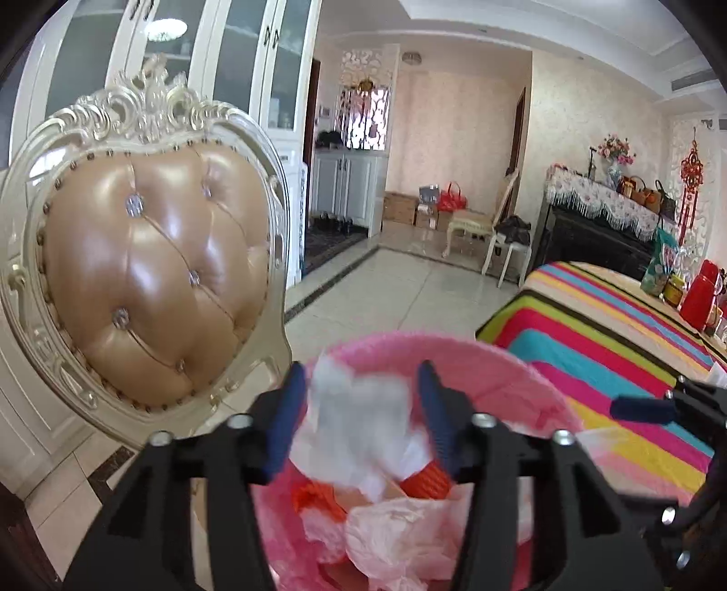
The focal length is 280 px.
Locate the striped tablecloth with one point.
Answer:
(614,345)

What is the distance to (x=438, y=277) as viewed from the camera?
2394mm

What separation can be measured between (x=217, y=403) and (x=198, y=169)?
399 mm

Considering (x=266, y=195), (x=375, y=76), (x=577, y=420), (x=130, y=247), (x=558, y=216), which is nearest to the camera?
(x=577, y=420)

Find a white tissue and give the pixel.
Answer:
(355, 408)

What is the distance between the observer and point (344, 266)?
2.40 meters

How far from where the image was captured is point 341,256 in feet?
8.57

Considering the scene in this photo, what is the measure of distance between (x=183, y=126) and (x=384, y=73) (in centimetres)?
323.7

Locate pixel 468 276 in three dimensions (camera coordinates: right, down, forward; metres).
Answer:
(0.995, -0.216, 2.499)

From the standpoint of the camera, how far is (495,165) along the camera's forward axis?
3249 millimetres

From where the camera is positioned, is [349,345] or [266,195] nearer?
[349,345]

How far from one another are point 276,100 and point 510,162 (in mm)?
3213

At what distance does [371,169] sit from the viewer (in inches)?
110.53

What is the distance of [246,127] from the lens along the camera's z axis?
0.42 meters

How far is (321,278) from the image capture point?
216.1cm

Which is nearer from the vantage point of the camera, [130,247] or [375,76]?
[130,247]

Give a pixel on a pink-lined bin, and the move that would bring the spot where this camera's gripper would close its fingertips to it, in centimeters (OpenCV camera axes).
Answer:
(436,342), offset (6.4, 0.2, 10.2)

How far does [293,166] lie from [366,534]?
178.5 centimetres

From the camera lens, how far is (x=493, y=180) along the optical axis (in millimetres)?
3350

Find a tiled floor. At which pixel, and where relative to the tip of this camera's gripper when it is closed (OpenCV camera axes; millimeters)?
(399, 291), offset (280, -95, 1964)

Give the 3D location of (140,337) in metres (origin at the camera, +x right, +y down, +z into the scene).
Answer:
(-0.272, 0.047, 0.262)
